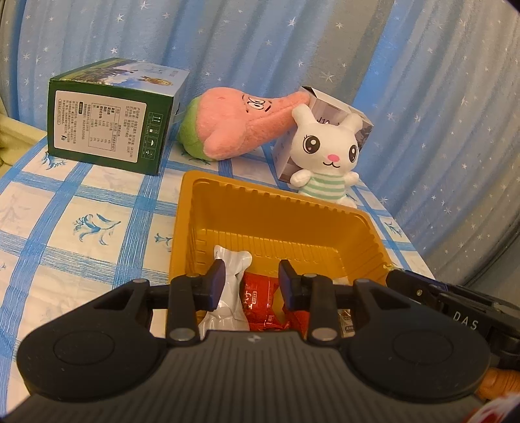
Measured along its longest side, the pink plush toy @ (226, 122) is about 19.4 cm.
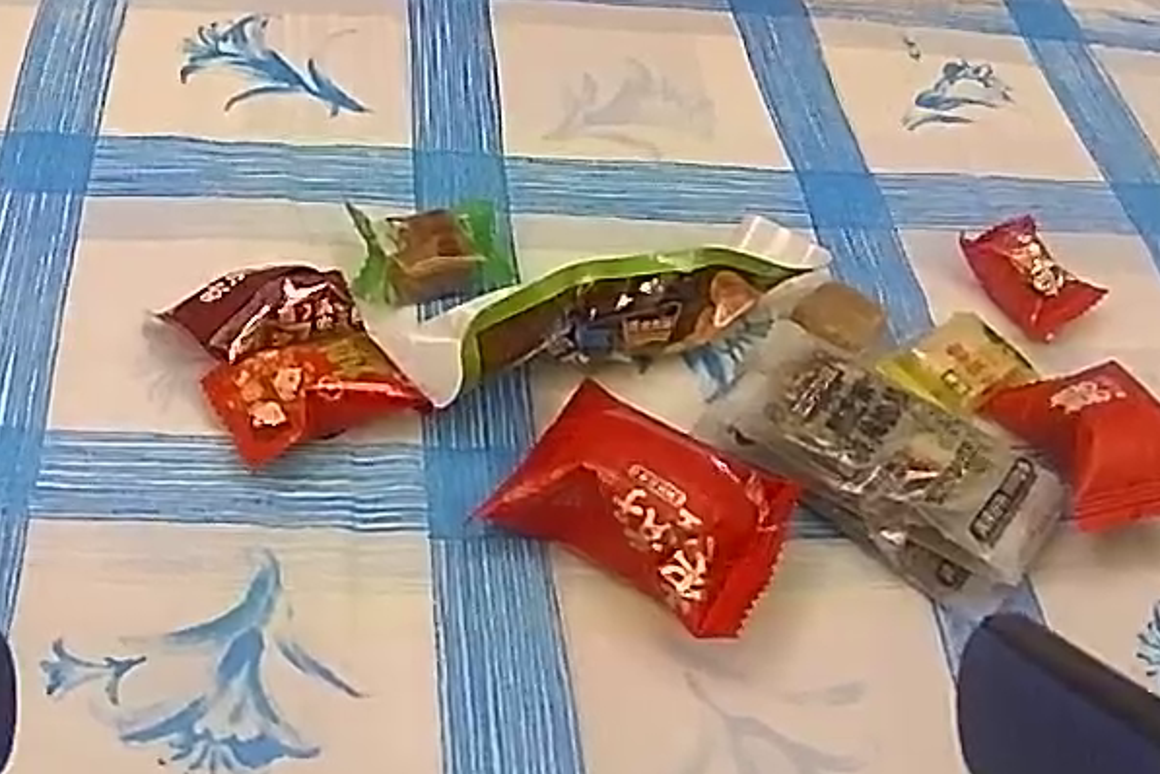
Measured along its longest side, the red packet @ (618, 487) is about 6.0 cm.
